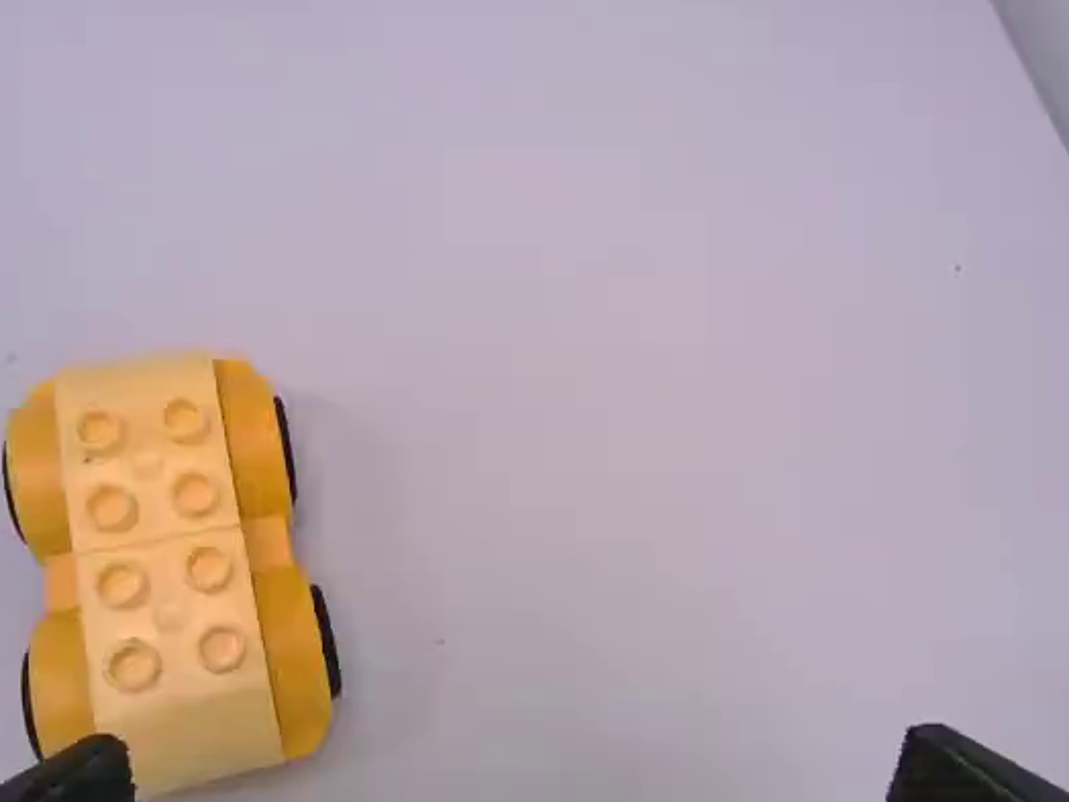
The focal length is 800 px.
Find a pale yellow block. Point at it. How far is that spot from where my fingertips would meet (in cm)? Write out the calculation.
Where the fingertips would meet: pixel (518, 776), depth: about 9.5 cm
Pale yellow block: pixel (172, 627), depth: about 15.4 cm
Ahead = object depth - fingertip depth = 15.4 - 9.5 = 5.9 cm
Right of the fingertips: about -6.6 cm
Down from the fingertips: about -0.7 cm
Distance = sqrt(ahead^2 + right^2 + down^2) = sqrt(5.9^2 + (-6.6)^2 + (-0.7)^2) = 8.9 cm
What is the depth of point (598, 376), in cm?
24.1
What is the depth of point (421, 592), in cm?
20.8
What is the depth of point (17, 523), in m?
0.170
